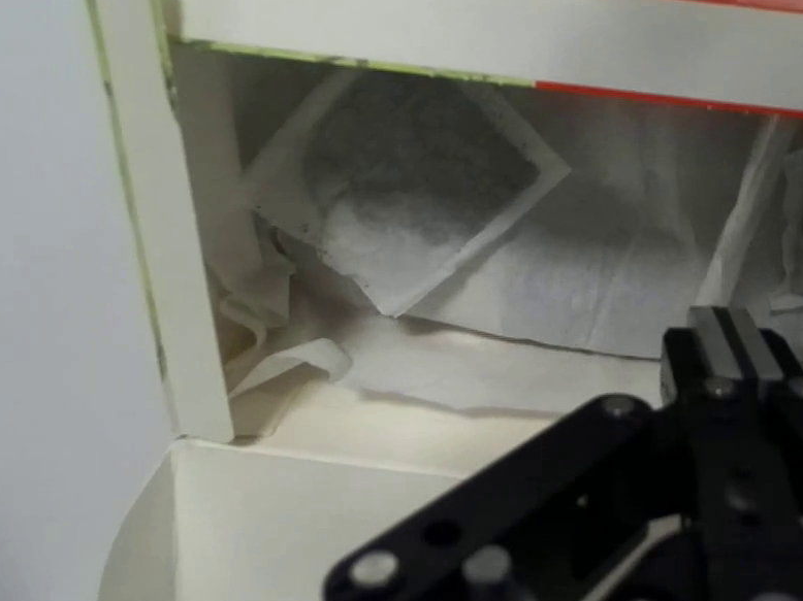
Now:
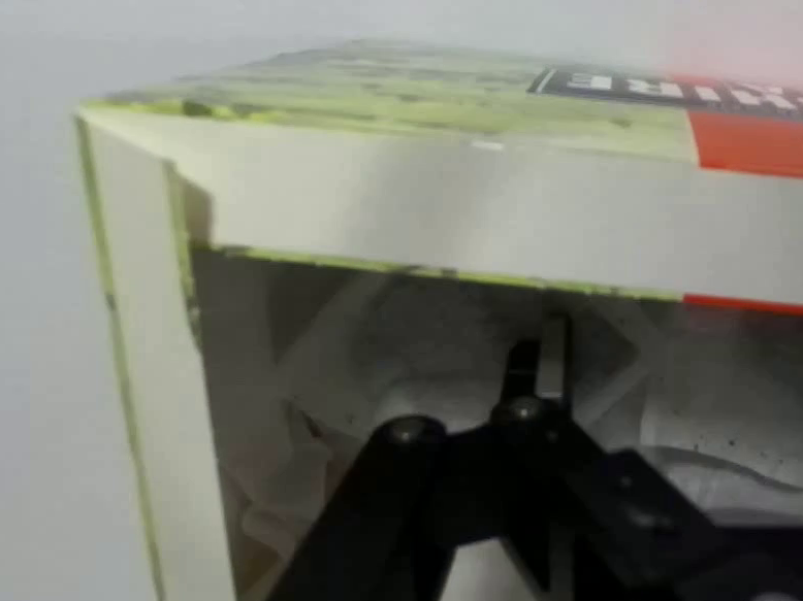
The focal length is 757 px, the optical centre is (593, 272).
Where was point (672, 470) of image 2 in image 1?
[573, 278]
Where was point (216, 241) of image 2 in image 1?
[186, 36]
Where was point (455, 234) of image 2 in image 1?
[364, 32]
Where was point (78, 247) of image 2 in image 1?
[71, 99]
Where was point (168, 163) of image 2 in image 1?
out of view
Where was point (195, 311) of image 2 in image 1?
[173, 90]
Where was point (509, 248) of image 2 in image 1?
[405, 44]
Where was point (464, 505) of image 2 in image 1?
on the gripper
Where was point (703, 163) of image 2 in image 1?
out of view
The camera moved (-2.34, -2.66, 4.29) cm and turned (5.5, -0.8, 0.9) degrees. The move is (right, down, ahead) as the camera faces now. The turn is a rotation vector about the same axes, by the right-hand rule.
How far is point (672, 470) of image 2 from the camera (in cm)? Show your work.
Same point in image 1: (573, 278)
Lens distortion: small
Corrected for the turn = (573, 278) rotated by (-5.5, 0.8, -0.9) degrees = (584, 351)
Shift in y = 351 − 470 = -119 px
Pixels from centre = 351 − 272 = 79 px
Depth = (focal length × move down − pixels from centre × move ahead) ÷ shift = (757 × (-2.66) − 79 × 4.29) ÷ (-119) = (-2013.62 − 338.91) ÷ (-119) = -2352.53 ÷ (-119) = 19.8 cm
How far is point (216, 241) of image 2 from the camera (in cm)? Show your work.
Same point in image 1: (186, 36)
Lens distortion: small
Corrected for the turn = (186, 36) rotated by (-5.5, 0.8, -0.9) degrees = (206, 121)
Shift in y = 121 − 241 = -120 px
Pixels from centre = 121 − 272 = -151 px
Depth = (focal length × move down − pixels from centre × move ahead) ÷ shift = (757 × (-2.66) − (-151) × 4.29) ÷ (-120) = (-2013.62 − (-647.79)) ÷ (-120) = -1365.83 ÷ (-120) = 11.4 cm
